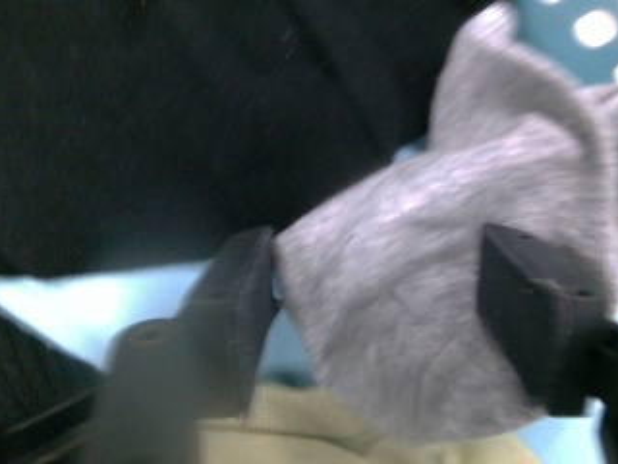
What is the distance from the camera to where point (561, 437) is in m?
0.104

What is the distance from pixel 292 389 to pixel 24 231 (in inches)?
3.16

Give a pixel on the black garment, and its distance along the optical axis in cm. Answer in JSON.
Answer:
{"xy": [124, 116], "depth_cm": 10.9}

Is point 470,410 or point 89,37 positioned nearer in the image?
point 470,410

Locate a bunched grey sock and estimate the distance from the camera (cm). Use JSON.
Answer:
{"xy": [414, 319], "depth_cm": 8.9}

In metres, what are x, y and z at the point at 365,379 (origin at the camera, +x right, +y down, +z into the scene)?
(0.012, 0.031, 0.088)

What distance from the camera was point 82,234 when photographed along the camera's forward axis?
113mm

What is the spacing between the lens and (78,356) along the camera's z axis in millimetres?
115

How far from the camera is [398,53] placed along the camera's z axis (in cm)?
10.5

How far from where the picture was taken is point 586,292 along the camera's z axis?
0.216ft

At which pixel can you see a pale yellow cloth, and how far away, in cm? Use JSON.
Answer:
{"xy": [259, 435], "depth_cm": 9.6}

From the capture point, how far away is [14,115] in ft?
0.365

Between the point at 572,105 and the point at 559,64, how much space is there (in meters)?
0.042

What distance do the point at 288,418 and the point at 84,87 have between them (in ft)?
0.311

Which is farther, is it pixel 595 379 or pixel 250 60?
pixel 250 60

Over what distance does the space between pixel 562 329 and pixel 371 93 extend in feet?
0.227

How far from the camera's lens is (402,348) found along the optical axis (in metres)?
0.088

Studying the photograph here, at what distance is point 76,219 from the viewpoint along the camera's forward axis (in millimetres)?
113

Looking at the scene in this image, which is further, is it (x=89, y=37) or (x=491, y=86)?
(x=89, y=37)

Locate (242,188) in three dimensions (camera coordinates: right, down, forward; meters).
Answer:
(-0.017, -0.011, 0.111)
